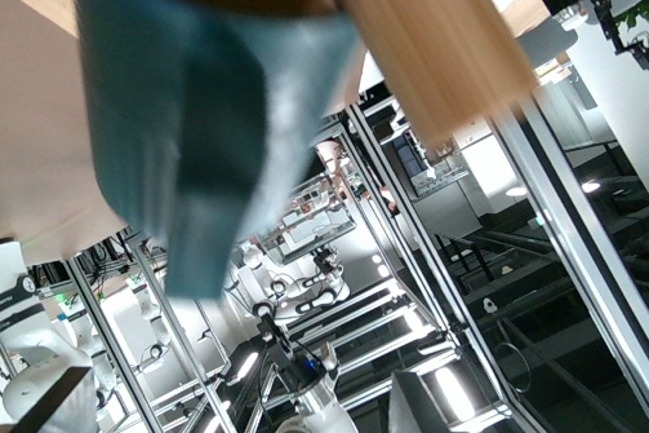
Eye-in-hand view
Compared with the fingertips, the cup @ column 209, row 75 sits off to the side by 0.4 cm left.
